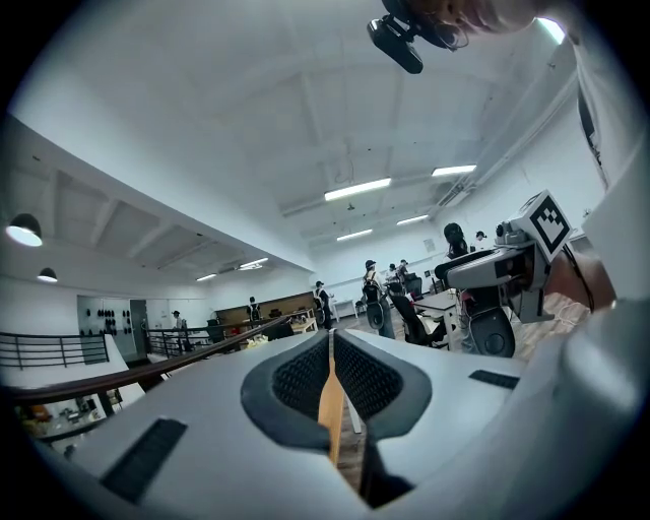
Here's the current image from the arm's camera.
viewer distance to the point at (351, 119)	1.9 metres
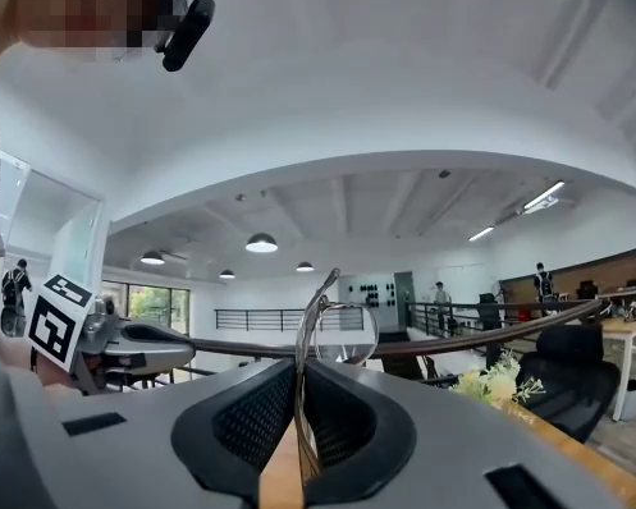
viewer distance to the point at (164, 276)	4.7 metres
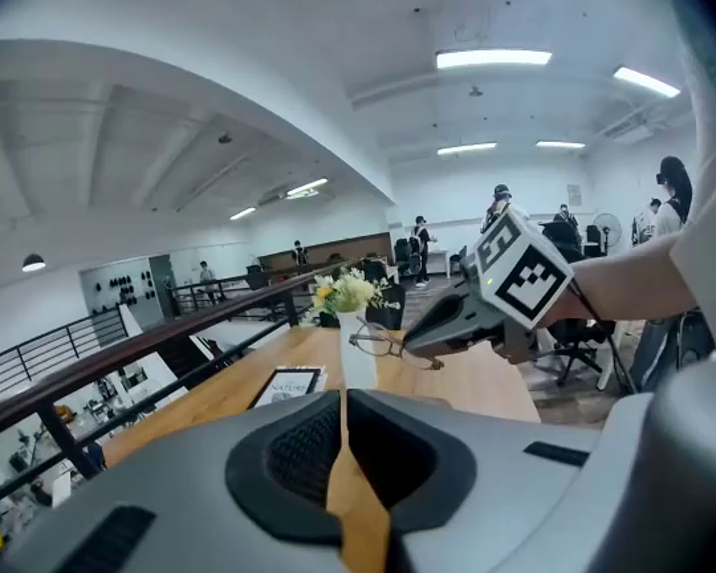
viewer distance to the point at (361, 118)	3.1 metres
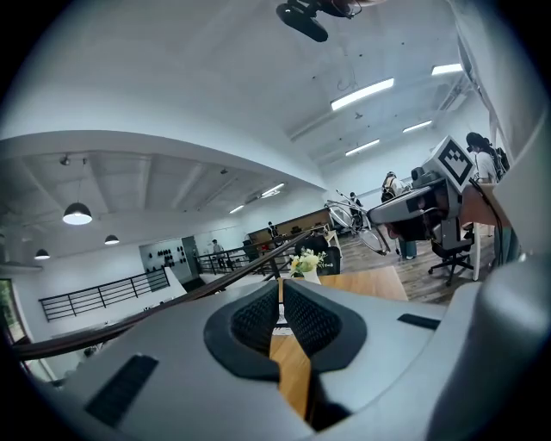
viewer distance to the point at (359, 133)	3.6 metres
